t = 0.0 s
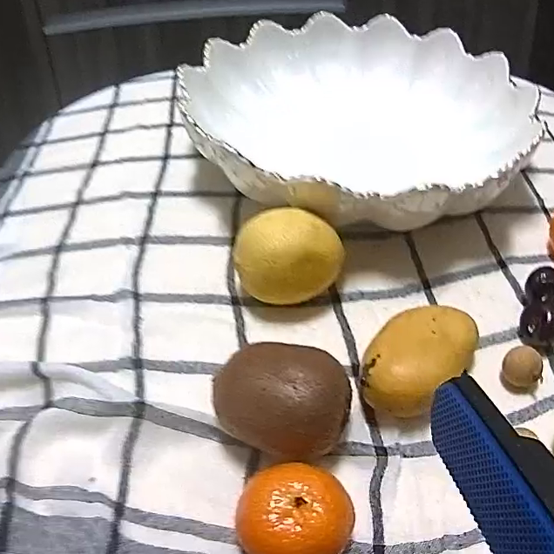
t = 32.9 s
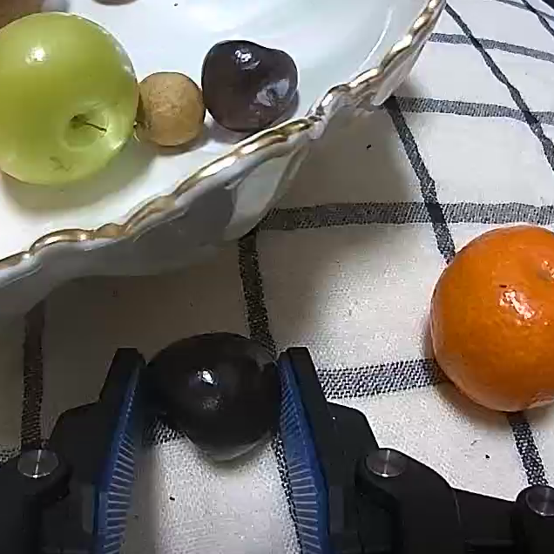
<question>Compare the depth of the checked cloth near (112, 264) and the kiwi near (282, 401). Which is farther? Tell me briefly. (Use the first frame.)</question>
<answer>I'd go with the checked cloth.</answer>
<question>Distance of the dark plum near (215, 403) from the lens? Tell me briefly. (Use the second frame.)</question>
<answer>10.7 cm from the camera.</answer>
